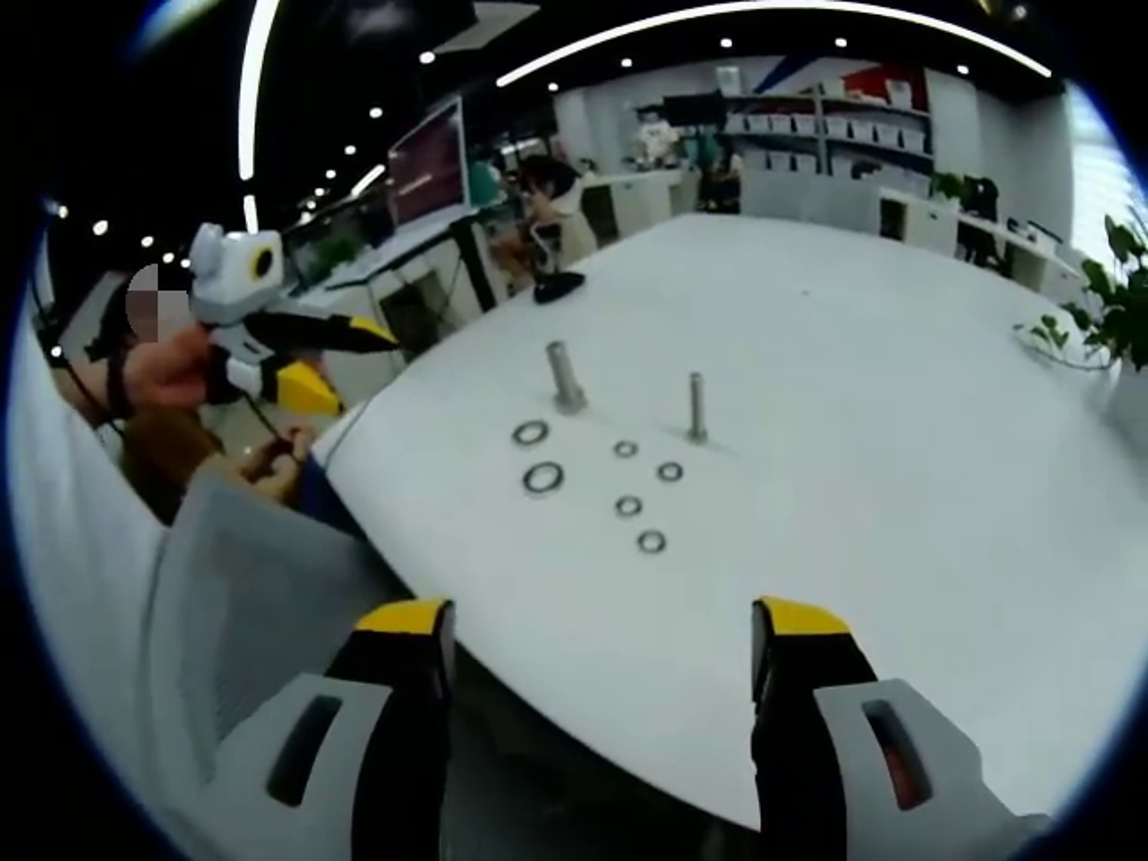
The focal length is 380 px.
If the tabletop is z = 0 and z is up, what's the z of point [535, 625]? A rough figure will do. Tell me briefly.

Its height is 0 centimeters.

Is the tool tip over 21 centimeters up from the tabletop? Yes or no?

no

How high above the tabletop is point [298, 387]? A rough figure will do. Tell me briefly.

Its height is 16 centimeters.

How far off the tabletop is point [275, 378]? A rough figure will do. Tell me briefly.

Its height is 17 centimeters.

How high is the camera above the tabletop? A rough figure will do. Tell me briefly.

It's 22 centimeters up.

